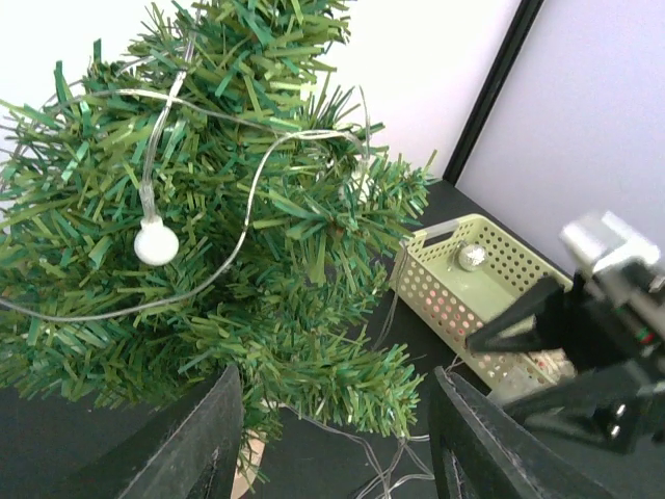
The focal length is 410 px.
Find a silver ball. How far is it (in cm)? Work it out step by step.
Location: (472, 257)
Endpoints: (457, 257), (486, 257)
Apparent size = 486 - 457 = 29 px
Real size ~ 4.7 cm
Distance = focal length * real size / apparent size = 410 * 4.7 / 29 = 66.4 cm
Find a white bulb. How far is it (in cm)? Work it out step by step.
Location: (156, 243)
Endpoints: (141, 228), (170, 260)
Apparent size = sqrt((170 - 141)**2 + (260 - 228)**2) = 43 px
Real size ~ 1.6 cm
Distance = focal length * real size / apparent size = 410 * 1.6 / 43 = 15.3 cm
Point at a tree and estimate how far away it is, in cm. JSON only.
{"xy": [322, 248], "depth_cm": 13.8}
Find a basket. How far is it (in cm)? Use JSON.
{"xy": [455, 300], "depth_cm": 52.5}
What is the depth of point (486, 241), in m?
0.693
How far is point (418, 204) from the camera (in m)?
0.223
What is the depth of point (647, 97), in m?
0.668
